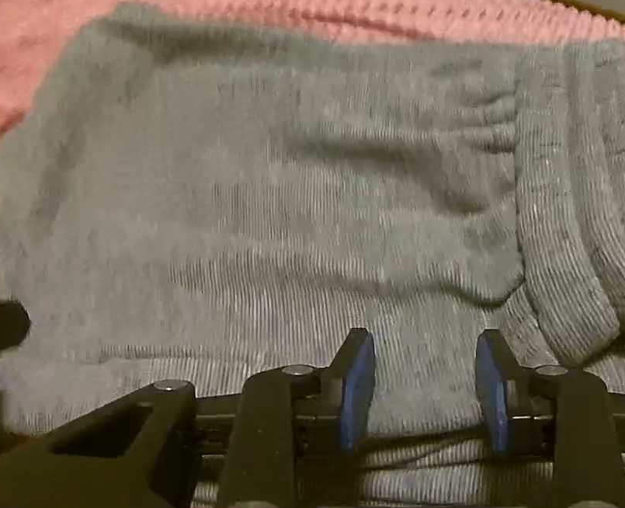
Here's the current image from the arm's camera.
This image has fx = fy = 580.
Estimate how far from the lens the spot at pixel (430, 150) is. About 8.6 inches.
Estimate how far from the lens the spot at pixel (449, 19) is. About 17.1 inches.
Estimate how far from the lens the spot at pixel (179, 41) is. About 11.9 inches.
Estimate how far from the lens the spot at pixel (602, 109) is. About 7.6 inches.
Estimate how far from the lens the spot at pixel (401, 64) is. About 10.6 inches.
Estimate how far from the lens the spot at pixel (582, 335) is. About 6.0 inches.
